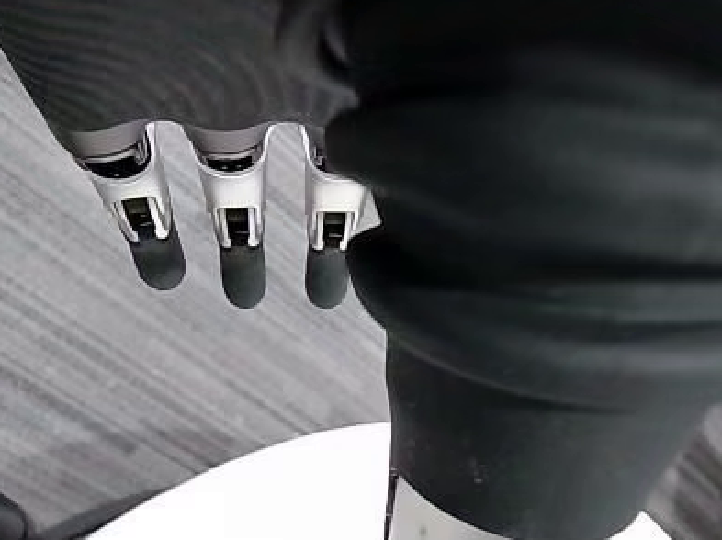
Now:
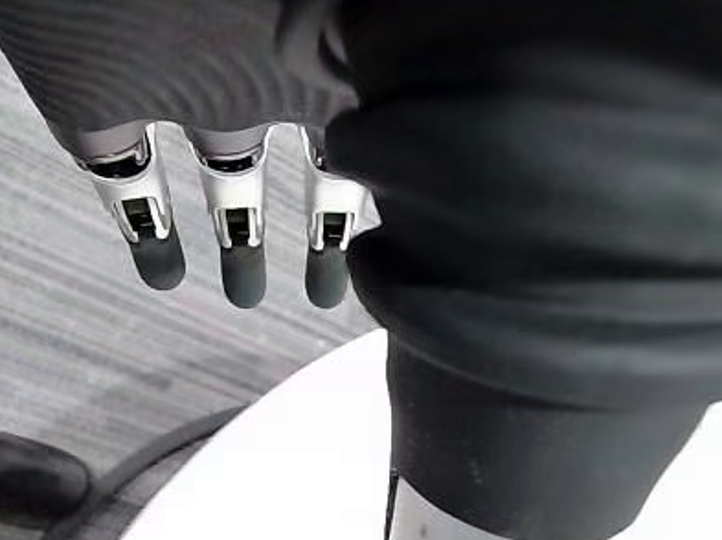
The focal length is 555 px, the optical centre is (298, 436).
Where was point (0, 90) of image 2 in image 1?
[38, 150]
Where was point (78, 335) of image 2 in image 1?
[54, 384]
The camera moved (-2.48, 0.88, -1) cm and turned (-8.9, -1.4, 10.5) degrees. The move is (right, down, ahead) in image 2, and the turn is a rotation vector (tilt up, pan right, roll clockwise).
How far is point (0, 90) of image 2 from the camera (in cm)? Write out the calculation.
Same point in image 1: (38, 150)
Lens distortion: small
With the camera's turn undone = (38, 150) rotated by (8.9, 1.4, -10.5) degrees = (-28, 93)
Parallax in x = -28 - 0 = -28 px
Pixels from centre = -28 - 298 = -326 px
Depth = (focal length × move right - pixels from centre × move ahead) / parallax = (555 × (-2.48) - (-326) × (-1)) / (-28) = (-1376.4 - 326) / (-28) = -1702.4 / (-28) = 60.8 cm
